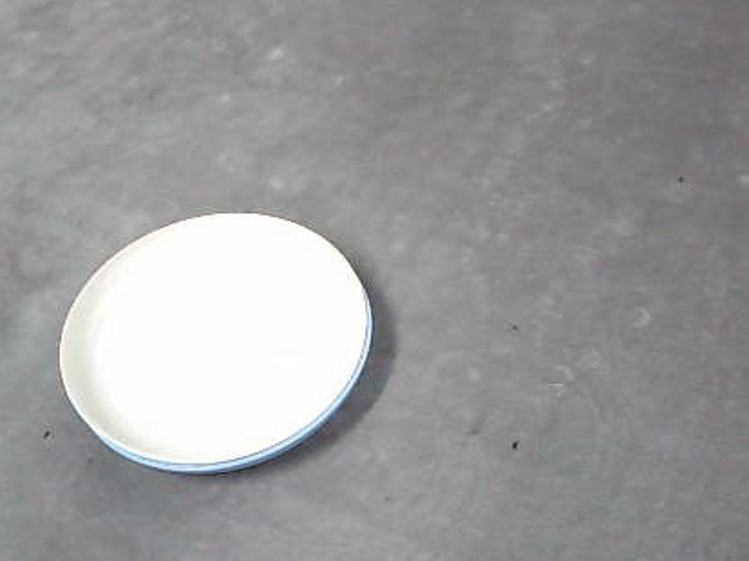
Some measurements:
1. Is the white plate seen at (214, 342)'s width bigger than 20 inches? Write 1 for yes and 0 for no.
0
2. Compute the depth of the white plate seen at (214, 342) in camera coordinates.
about 54.3 centimetres
